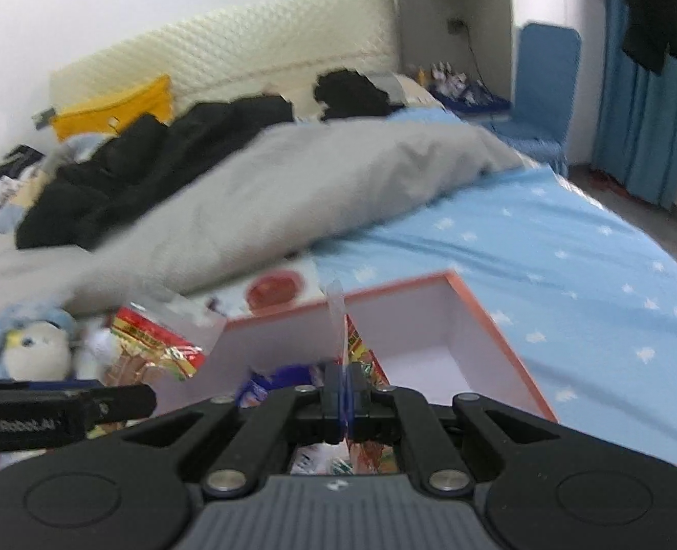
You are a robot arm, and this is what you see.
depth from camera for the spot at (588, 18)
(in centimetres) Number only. 132.8
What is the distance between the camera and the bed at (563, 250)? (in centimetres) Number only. 57.6
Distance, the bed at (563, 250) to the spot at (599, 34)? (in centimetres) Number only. 184.3
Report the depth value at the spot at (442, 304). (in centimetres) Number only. 41.6
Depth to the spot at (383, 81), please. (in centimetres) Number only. 142.8
